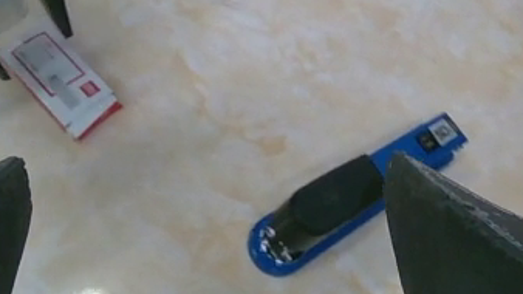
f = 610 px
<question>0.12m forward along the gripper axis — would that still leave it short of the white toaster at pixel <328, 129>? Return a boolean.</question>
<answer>I can't see the white toaster here.</answer>
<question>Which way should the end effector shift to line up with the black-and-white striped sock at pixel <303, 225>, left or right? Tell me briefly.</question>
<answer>I don't see any black-and-white striped sock in this image.</answer>
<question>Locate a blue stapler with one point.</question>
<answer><348, 200></answer>
